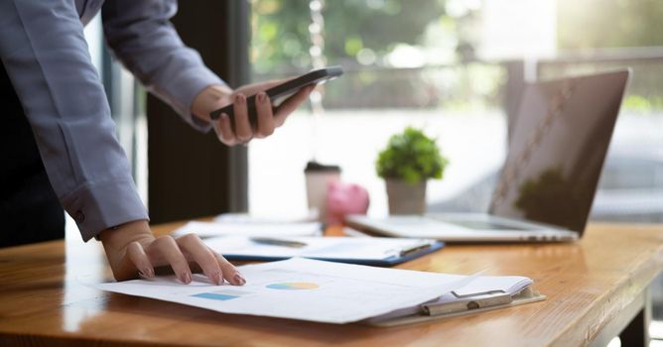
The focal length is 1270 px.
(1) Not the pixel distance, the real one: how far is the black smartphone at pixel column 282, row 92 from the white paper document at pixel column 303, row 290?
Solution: 13.0 in
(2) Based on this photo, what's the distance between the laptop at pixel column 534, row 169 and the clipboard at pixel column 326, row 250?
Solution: 15.8 in
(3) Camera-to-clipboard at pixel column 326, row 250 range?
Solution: 47.8 in
